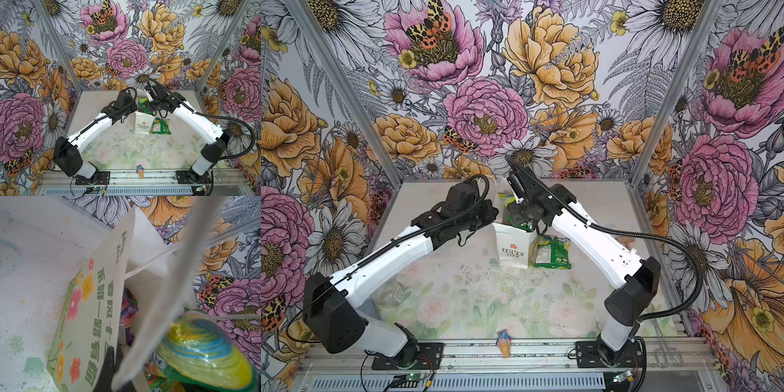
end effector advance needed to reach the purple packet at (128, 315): 4.7 inches
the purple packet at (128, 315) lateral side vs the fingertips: right
